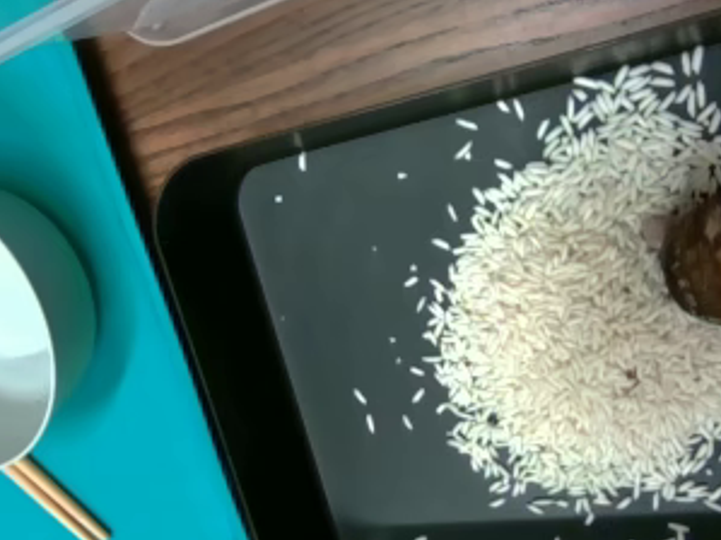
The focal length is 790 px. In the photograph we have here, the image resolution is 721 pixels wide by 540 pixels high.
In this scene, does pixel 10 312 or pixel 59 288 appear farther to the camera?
pixel 10 312

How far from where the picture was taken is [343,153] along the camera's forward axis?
26.6 centimetres

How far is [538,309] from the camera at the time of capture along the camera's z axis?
258 millimetres

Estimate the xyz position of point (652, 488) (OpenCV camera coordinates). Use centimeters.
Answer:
(9.8, 7.4, 26.6)

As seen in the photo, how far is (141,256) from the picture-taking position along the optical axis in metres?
0.29

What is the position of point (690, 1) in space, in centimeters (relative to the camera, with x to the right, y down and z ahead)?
(9.0, -7.3, 22.7)

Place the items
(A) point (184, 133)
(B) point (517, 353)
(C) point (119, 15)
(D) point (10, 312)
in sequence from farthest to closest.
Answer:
(D) point (10, 312) → (A) point (184, 133) → (B) point (517, 353) → (C) point (119, 15)

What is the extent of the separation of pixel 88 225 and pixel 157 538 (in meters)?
0.15

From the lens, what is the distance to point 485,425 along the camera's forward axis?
278mm

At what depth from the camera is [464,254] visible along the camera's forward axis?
26.3 centimetres

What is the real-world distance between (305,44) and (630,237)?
120 mm

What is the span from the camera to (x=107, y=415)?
33.1 cm

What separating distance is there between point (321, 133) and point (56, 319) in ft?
0.38

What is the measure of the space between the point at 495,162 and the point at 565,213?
2.7cm

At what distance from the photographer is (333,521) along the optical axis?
1.021ft

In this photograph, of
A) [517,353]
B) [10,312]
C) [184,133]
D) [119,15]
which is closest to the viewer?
[119,15]

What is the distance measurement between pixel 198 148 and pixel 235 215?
0.093ft

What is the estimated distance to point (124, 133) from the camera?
29.3cm

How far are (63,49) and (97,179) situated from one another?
0.05m

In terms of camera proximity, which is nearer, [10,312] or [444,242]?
[444,242]

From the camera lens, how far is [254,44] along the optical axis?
0.879 feet

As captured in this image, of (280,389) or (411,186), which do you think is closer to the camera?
(411,186)

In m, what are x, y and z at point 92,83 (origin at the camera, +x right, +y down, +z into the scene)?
(-0.101, -0.070, 0.291)
